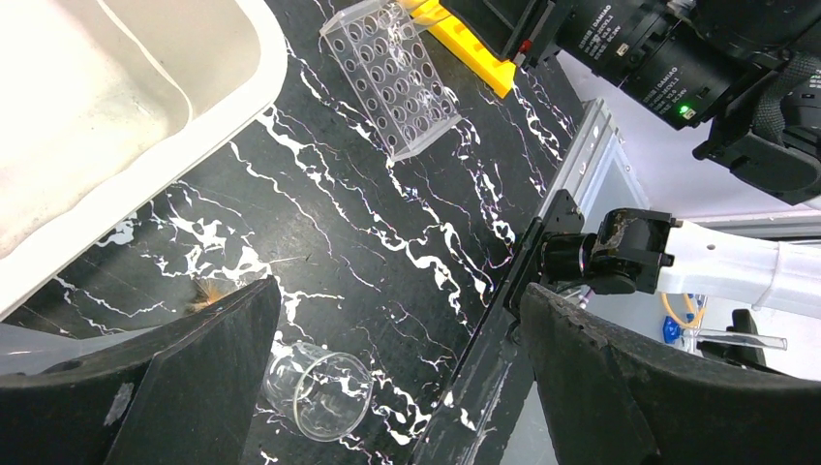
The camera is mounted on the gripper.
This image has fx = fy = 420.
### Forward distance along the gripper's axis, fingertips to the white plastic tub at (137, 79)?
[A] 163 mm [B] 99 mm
[A] 163 mm

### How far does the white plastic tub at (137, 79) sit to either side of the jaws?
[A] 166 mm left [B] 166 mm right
[A] 166 mm left

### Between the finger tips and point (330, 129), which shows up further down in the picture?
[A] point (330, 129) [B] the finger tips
[B] the finger tips

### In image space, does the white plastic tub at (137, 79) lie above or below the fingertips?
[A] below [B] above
[B] above

